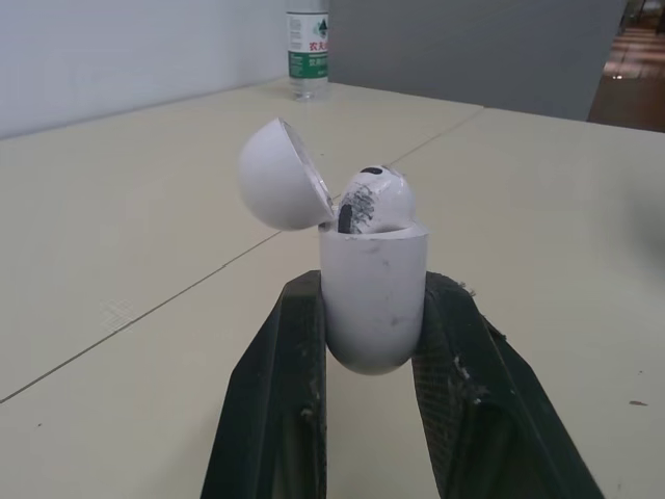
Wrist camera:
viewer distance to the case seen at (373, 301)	73 millimeters
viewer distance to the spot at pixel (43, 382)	190 millimeters
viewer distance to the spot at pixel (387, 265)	71 millimeters
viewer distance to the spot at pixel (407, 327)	76 millimeters
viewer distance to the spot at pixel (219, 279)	256 millimeters
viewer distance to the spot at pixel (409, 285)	74 millimeters
